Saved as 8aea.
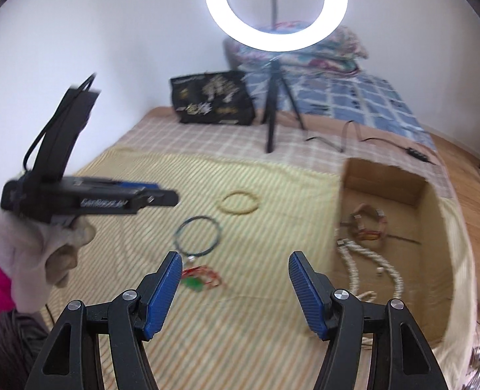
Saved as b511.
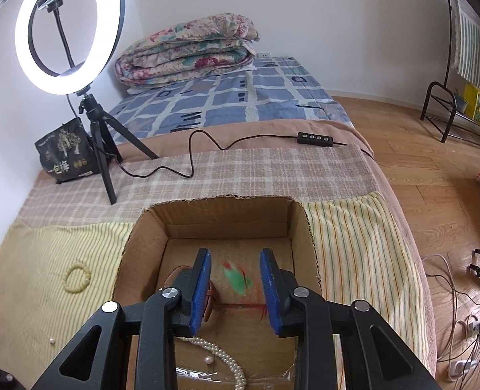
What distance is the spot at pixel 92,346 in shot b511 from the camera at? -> 4.1 centimeters
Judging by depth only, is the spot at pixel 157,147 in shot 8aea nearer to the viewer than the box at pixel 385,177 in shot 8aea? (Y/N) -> N
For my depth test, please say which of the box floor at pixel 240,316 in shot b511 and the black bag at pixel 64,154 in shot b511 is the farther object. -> the black bag
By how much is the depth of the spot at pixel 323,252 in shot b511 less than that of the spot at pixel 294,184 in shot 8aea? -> 12.5 centimeters
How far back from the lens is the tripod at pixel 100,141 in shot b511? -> 28.3 centimeters
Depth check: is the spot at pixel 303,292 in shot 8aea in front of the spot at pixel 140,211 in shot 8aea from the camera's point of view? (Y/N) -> Y
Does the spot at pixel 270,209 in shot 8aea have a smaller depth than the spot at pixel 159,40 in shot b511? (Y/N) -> Y
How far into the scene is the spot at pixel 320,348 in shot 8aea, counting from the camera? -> 16.1 centimeters
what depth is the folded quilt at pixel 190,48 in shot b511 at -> 74.5 centimeters
